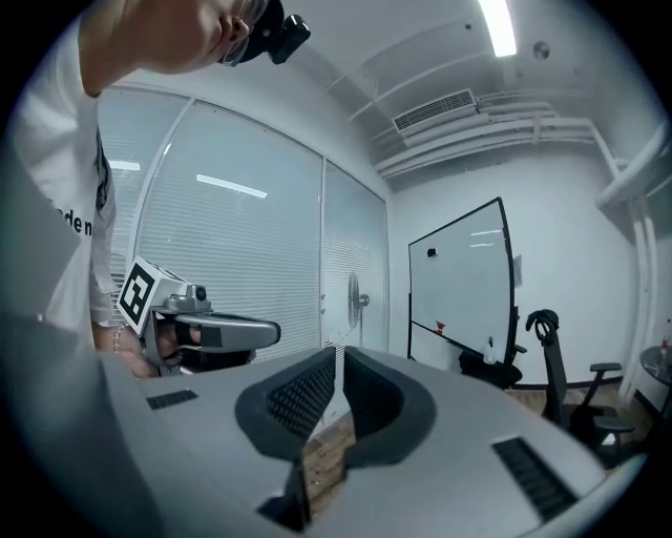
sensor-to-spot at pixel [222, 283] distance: 0.69 metres
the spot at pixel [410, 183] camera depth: 2.02 metres
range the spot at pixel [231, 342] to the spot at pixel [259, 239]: 0.84 metres
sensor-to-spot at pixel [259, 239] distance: 0.84 metres
